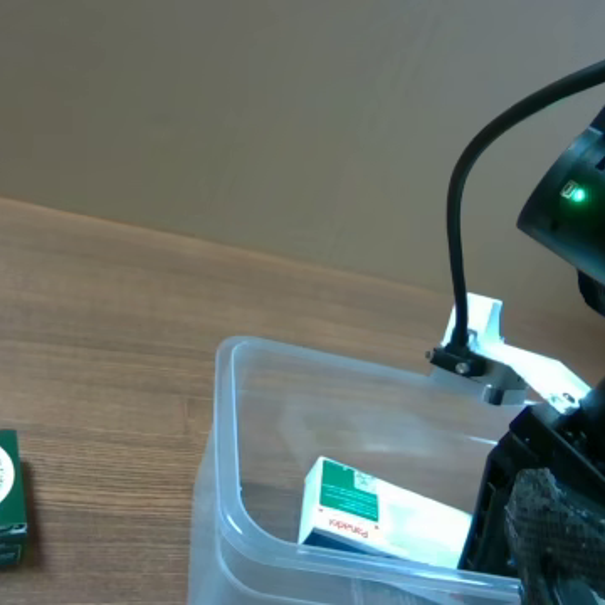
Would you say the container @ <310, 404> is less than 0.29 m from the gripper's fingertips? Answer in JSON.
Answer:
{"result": true}
